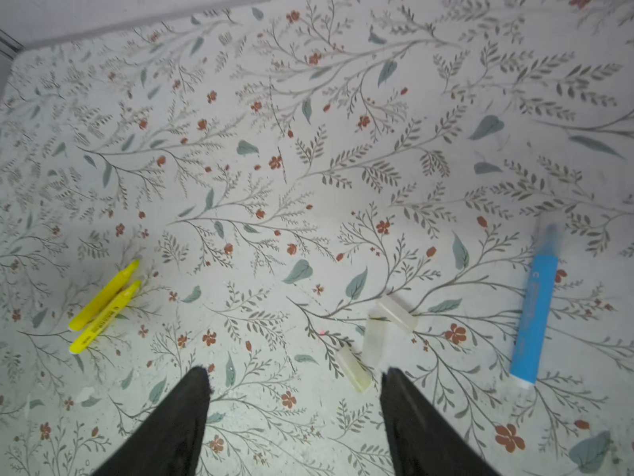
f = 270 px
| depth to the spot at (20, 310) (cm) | 36.1 |
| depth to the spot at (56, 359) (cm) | 32.9 |
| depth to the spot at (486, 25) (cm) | 29.2 |
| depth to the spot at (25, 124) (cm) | 44.4 |
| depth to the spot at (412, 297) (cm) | 25.8 |
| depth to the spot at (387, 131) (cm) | 29.4 |
